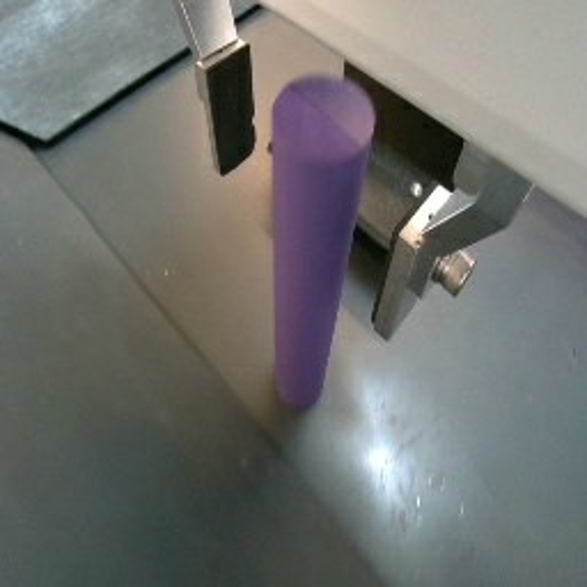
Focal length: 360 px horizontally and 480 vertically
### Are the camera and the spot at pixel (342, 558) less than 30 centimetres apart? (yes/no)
Yes.

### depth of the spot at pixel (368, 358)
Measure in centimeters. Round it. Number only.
24

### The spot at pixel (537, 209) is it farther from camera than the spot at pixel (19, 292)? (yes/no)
Yes.

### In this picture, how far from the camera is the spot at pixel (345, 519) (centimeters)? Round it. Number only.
20

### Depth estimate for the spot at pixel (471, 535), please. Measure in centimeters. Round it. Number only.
20

